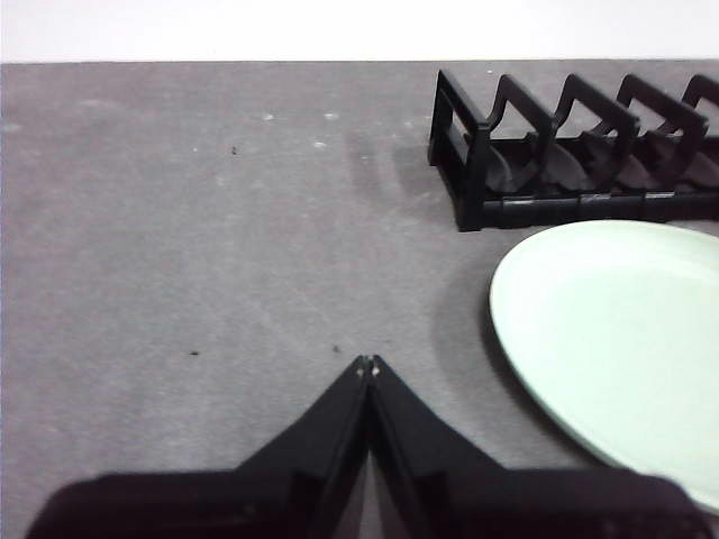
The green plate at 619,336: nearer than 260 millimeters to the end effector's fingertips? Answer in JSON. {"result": true}
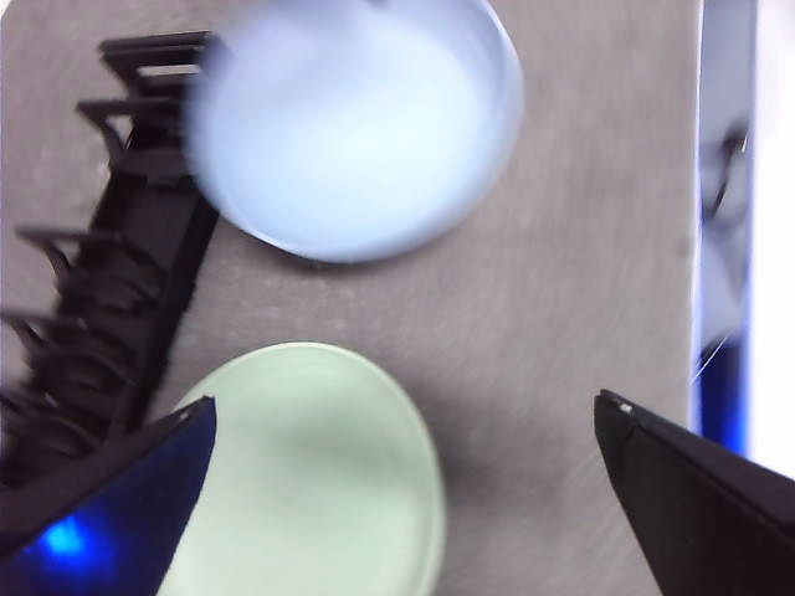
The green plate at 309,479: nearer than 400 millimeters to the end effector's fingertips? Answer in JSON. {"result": true}
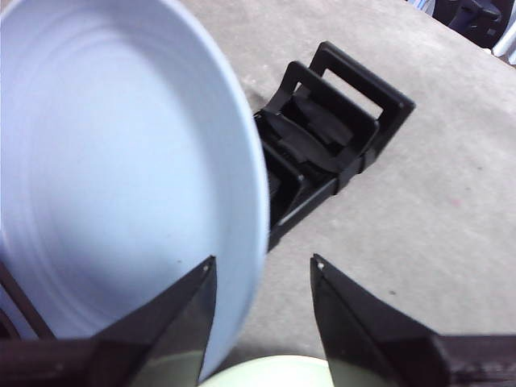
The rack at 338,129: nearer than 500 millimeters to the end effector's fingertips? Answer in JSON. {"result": true}
